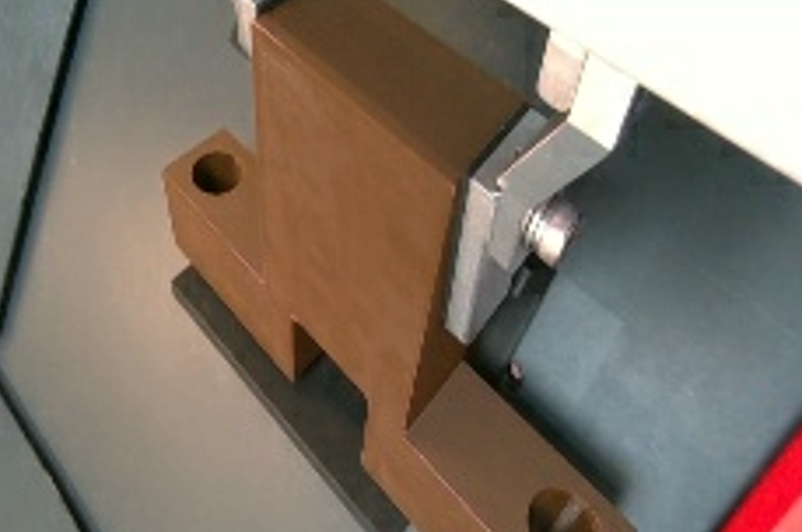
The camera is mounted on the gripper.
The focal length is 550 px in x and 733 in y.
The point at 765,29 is 124 mm above the table.
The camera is 199 mm above the table.
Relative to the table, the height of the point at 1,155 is 18 mm.
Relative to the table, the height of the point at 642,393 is 0 mm.
